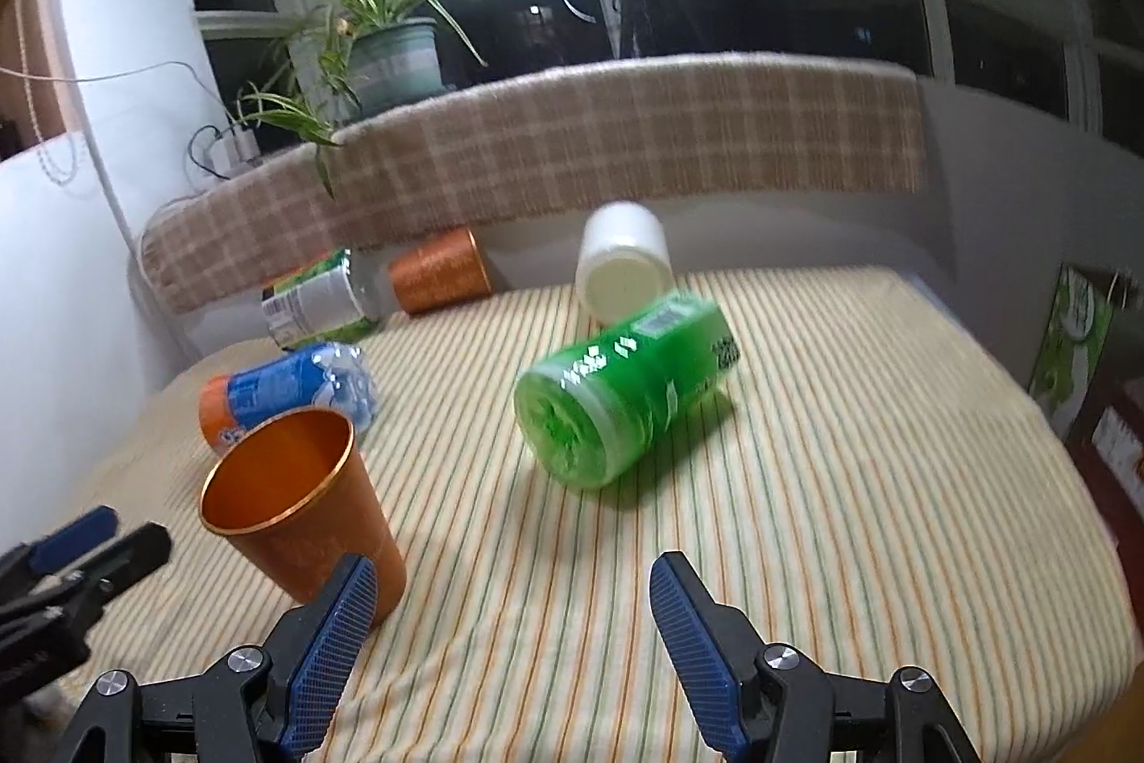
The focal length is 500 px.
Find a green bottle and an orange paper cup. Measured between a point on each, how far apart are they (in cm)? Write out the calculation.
Green bottle: pixel (596, 401), depth ≈ 20.4 cm
Orange paper cup: pixel (283, 492), depth ≈ 21.0 cm
Offset across the image ≈ 14.7 cm
Depth offset = 21.0 − 20.4 = 0.6 cm
Straight-line distance = √(offset across the image² + depth offset²) = √(14.7² + 0.6²) = 14.7 cm
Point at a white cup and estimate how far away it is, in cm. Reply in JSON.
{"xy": [623, 263], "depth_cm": 31.4}
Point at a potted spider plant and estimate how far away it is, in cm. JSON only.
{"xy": [382, 55], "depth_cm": 43.3}
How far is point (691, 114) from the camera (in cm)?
34.4
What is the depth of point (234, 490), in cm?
19.0
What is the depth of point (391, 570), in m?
0.206
